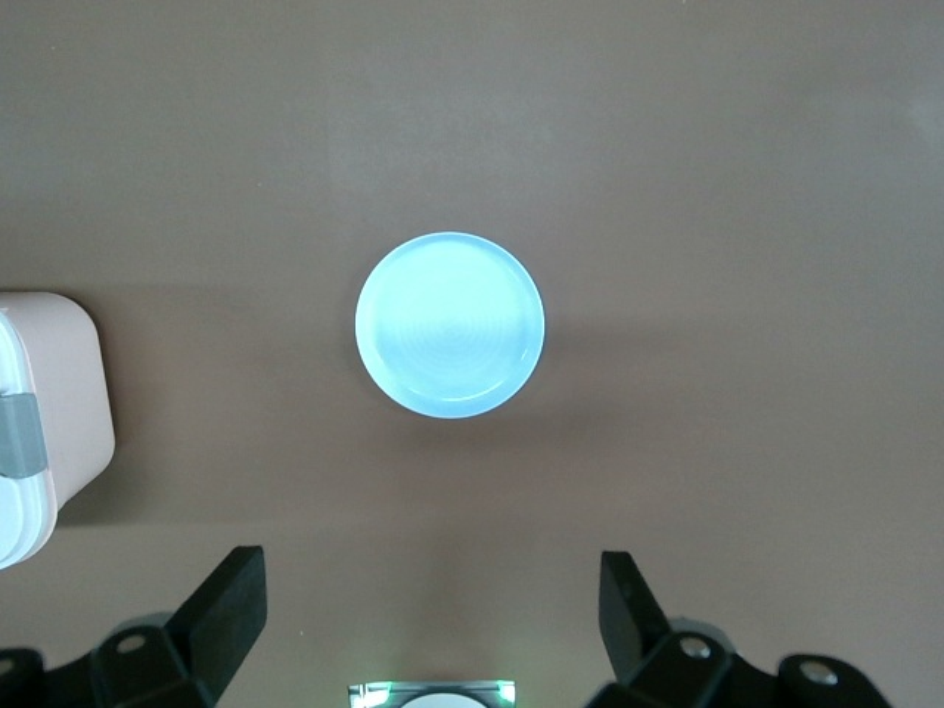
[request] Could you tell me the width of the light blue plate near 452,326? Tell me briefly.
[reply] For the light blue plate near 452,326, the width is 18.6 cm.
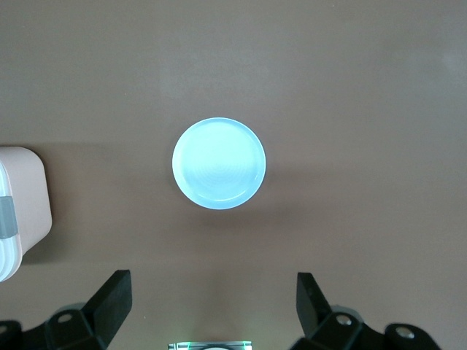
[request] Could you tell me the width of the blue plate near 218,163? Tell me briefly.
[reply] For the blue plate near 218,163, the width is 18.6 cm.
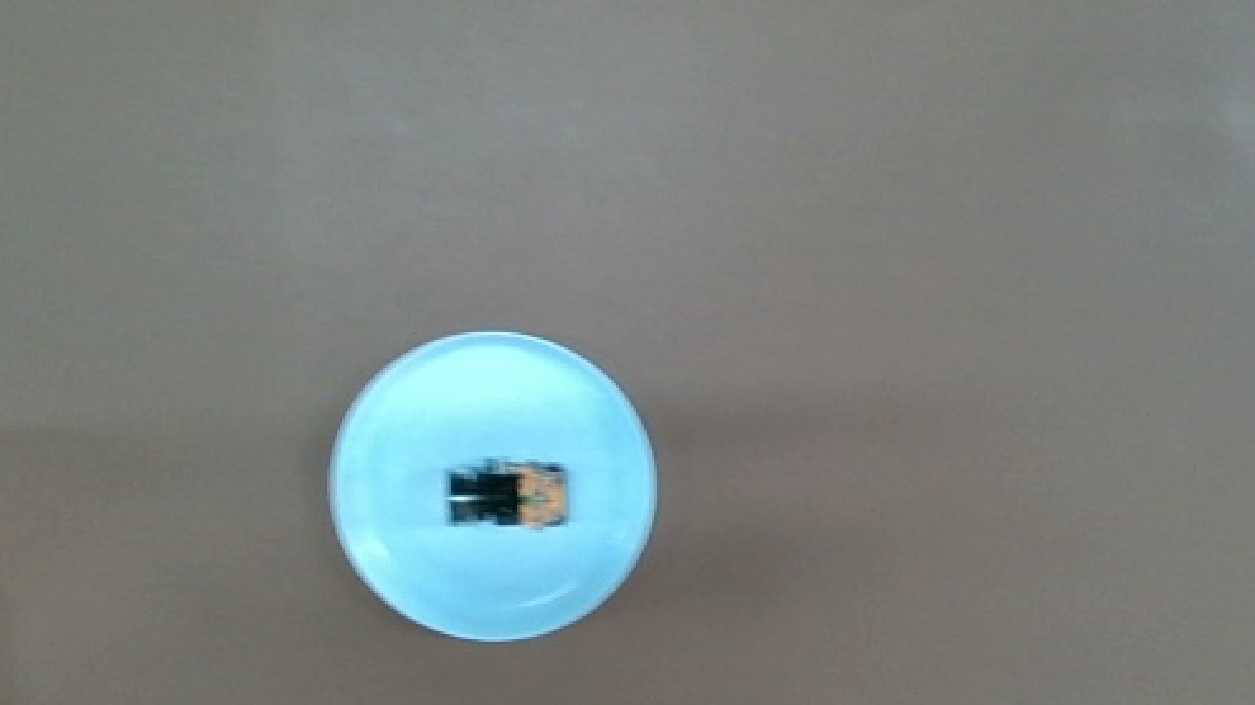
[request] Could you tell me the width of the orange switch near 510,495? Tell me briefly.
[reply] For the orange switch near 510,495, the width is 3.7 cm.
